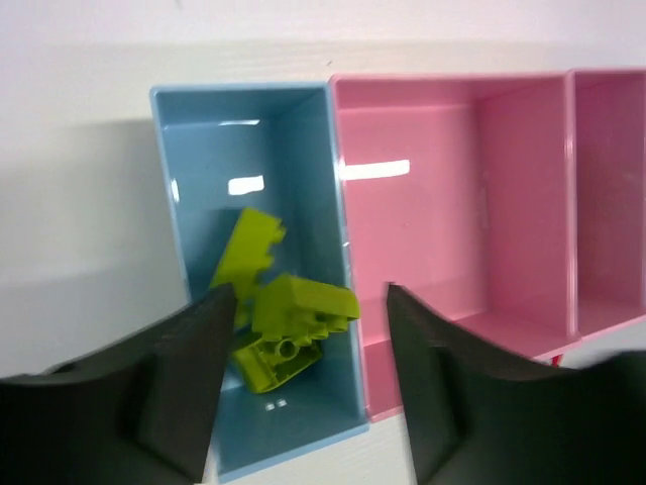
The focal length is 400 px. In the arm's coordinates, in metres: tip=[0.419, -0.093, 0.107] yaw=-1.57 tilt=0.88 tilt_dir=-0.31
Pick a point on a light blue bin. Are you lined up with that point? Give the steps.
Light blue bin: pixel (243, 146)
Spot straight below the gripper: (289, 282)
Offset right in the image ≈ -0.009 m
Offset up in the image ≈ 0.071 m
Image right, in the arm's axes = (cos(yaw), sin(yaw)) = (cos(-1.57), sin(-1.57)) = (0.001, -1.000)
Image up, in the arm's axes = (-sin(yaw), cos(yaw)) = (1.000, 0.001)
Move = offset right × image right + offset up × image up = -0.009 × (0.001, -1.000) + 0.071 × (1.000, 0.001) = (0.071, 0.009) m
Goal = tip + move = (0.419, -0.093) + (0.071, 0.009) = (0.490, -0.084) m
Length of the move = √(0.071² + 0.009²) = 0.072 m
Lined up (within 0.02 m)? 0.072 ≥ 0.02, so no
